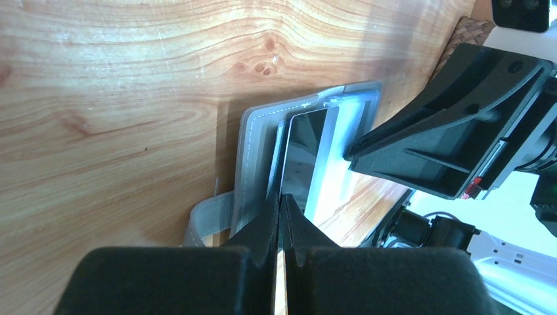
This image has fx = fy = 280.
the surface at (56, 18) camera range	0.064 metres
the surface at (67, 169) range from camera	0.077 metres
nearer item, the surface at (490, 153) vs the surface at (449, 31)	the surface at (490, 153)
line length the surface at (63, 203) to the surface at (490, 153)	0.227 metres
